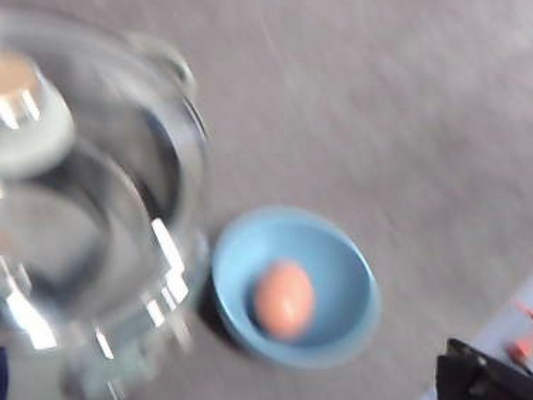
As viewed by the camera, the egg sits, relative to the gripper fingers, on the right.
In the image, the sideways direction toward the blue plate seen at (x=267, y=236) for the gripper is right.
